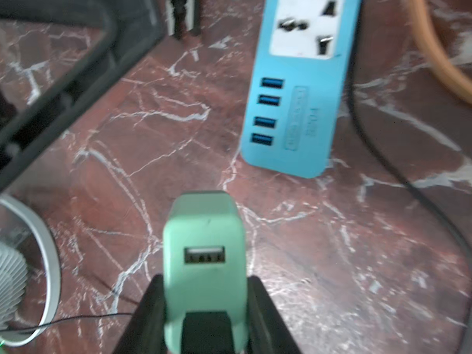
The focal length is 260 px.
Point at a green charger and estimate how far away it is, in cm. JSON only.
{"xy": [204, 231], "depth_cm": 8.0}
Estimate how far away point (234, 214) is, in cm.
8.2
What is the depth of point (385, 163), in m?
0.15
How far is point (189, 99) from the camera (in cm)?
20.6
